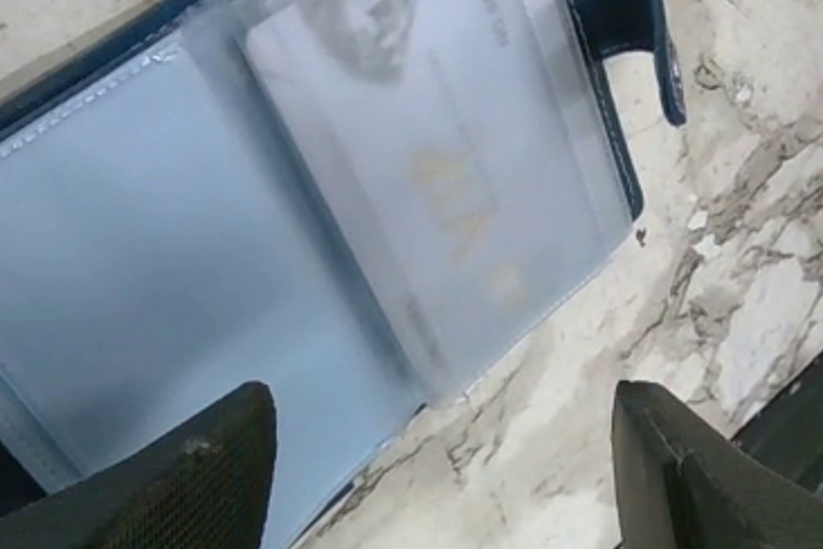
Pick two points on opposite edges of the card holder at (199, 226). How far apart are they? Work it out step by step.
True span ≈ 9.4 cm
Opposite edges: (115, 31), (384, 439)
Apparent span = √((384 - 115)² + (439 - 31)²) = 489 px
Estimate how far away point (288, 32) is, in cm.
16.5
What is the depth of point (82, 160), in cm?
14.6
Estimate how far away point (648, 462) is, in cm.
12.2
